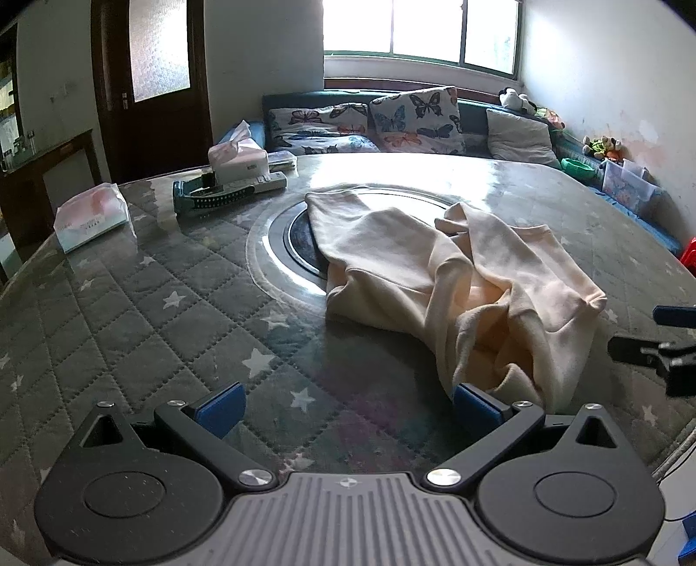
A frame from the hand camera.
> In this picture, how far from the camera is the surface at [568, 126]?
It's about 2022 mm away.
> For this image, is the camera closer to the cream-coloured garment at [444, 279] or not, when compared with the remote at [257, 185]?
Yes.
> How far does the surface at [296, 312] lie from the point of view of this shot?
The depth is 259 mm.
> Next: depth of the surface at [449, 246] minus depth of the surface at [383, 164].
Around -340 mm, I think.
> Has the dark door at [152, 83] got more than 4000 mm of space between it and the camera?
No.
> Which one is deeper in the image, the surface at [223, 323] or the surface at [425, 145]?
The surface at [425, 145], by depth.
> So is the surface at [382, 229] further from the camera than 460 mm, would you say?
No.
